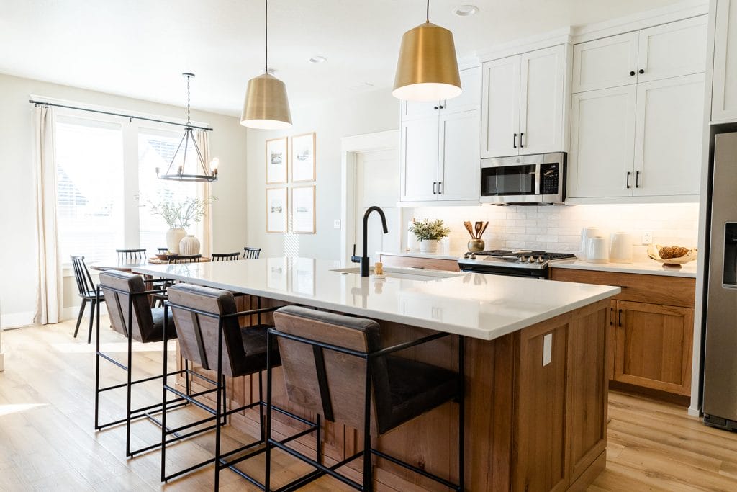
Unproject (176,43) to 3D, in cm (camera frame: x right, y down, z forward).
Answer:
(-169, -178, 418)

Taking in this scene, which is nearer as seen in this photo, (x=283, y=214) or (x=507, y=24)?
(x=507, y=24)

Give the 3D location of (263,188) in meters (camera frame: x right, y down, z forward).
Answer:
(-1.59, -0.87, 7.15)

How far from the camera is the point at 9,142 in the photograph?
517cm

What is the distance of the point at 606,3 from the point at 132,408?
4.23m

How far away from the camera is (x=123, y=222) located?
608 cm

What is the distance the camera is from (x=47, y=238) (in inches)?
211

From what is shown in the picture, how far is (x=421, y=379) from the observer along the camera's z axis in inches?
68.1

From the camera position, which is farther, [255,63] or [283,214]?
[283,214]

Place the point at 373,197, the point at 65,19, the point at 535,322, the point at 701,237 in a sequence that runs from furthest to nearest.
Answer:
the point at 373,197 → the point at 65,19 → the point at 701,237 → the point at 535,322

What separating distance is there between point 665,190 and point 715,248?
0.68 meters

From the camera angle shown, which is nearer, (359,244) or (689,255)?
(689,255)

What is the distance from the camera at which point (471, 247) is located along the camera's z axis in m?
4.54

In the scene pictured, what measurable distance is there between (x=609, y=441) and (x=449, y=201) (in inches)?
102

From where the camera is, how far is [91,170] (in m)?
5.86

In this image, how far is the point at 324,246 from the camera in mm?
6277

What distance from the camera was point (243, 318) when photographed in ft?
9.36

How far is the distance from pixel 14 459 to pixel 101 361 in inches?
72.1

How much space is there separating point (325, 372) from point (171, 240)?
4.08 metres

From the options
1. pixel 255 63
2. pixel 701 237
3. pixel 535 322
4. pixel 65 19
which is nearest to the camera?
pixel 535 322

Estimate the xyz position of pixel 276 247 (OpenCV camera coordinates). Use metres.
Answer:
(-1.35, 0.02, 6.96)

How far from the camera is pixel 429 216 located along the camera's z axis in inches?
207

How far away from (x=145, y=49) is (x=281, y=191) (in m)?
2.83
